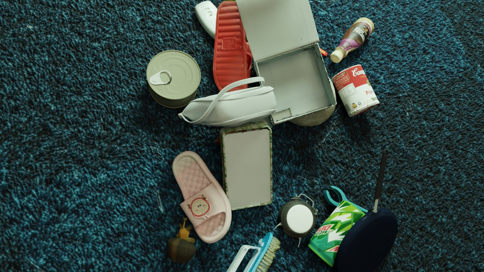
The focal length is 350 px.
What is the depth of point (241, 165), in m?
0.78
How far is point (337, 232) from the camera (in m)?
0.79
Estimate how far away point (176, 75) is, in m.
0.82
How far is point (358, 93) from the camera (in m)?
0.91
